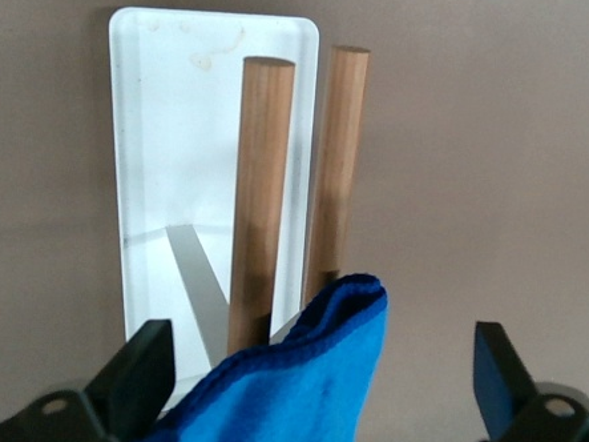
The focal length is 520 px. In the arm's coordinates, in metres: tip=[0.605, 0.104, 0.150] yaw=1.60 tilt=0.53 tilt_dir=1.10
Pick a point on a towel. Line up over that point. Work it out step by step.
Towel: pixel (277, 406)
Going straight down, the gripper lands at: (324, 353)
Offset right in the picture ≈ -0.020 m
Offset up in the picture ≈ 0.000 m
Picture right, in the arm's axes = (cos(yaw), sin(yaw)) = (cos(1.60), sin(1.60)) = (-0.029, 1.000)
Picture up, in the arm's axes = (-sin(yaw), cos(yaw)) = (-1.000, -0.029)
Move = offset right × picture right + offset up × picture up = -0.020 × (-0.029, 1.000) + 0.000 × (-1.000, -0.029) = (0.001, -0.020) m
Goal = tip + move = (0.605, 0.104) + (0.001, -0.020) = (0.606, 0.084) m
Length of the move = √(0.001² + (-0.020)²) = 0.02002 m
Lined up before the move (within 0.02 m)? 0.02002 ≥ 0.02, so no
